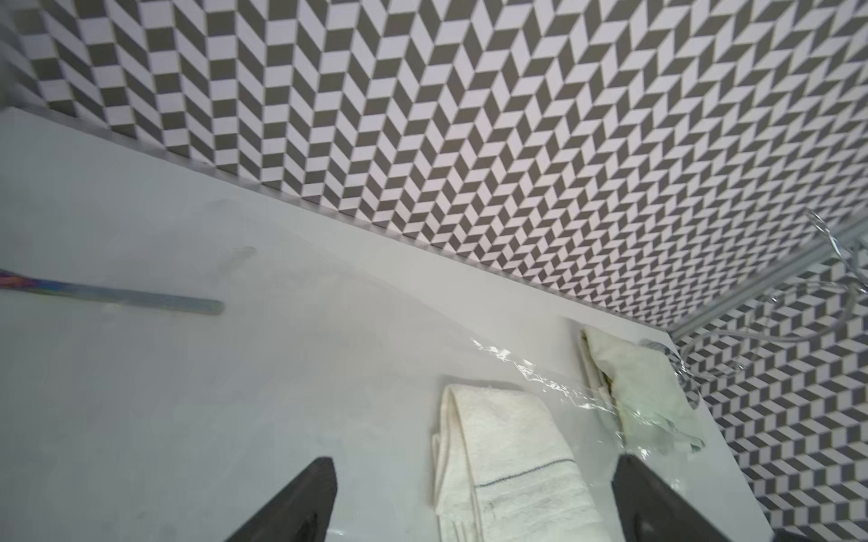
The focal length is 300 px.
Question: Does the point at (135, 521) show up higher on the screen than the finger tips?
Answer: No.

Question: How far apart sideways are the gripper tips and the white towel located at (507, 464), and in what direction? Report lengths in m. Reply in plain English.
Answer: Around 0.071 metres right.

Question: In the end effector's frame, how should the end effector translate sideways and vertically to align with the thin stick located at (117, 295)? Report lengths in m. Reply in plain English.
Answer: Shift 0.297 metres left and 0.048 metres down.

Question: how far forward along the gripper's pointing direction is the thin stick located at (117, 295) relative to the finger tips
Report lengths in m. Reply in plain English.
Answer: 0.176 metres or so.

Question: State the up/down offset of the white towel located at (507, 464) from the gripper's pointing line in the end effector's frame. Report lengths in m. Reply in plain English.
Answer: Offset is 0.250 metres down.

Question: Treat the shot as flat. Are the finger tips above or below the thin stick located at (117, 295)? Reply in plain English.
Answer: In the shot, the finger tips are below the thin stick located at (117, 295).

